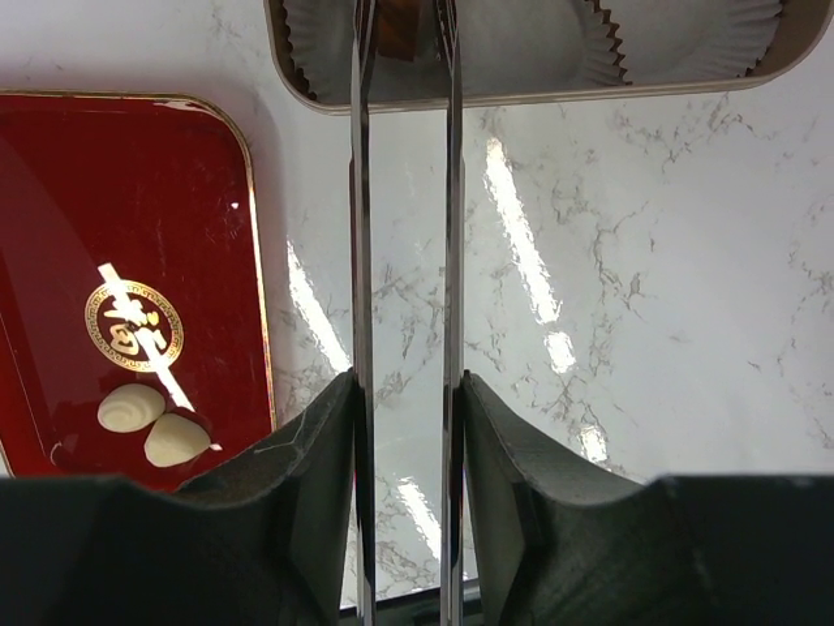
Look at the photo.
The gold emblem should sit in the middle of the final image. Trimming is not allowed, only adding canvas: which side, left or right? Format: JSON
Answer:
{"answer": "left"}
To measure how far the gold emblem is from the gripper, holding the tape's zero end at the gripper, which way would the tape run as seen from the camera, right or left? Format: JSON
Answer:
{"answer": "left"}
Where should a robot be, left or right of the red tray at (128, 198), to pull it away from the side edge of the picture it's nearest? Format: JSON
Answer:
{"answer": "right"}
